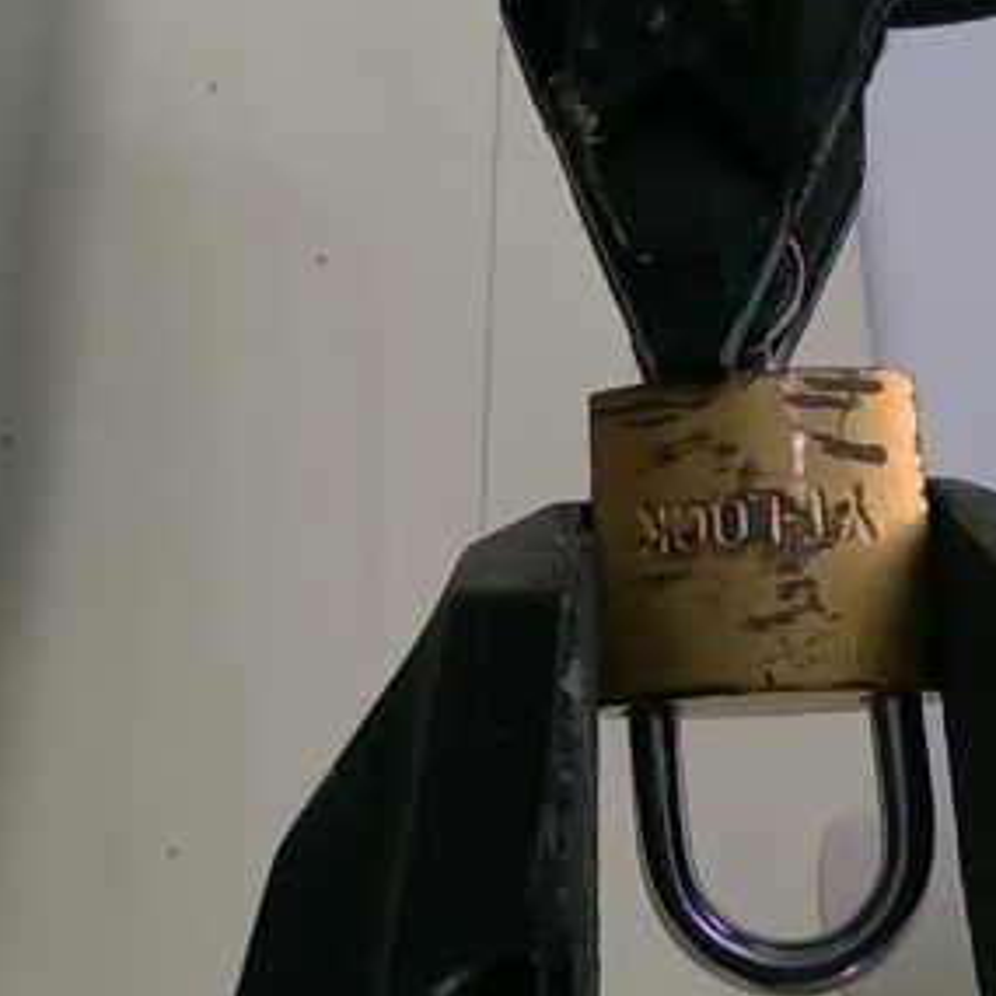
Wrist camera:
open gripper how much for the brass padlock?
2.2 cm.

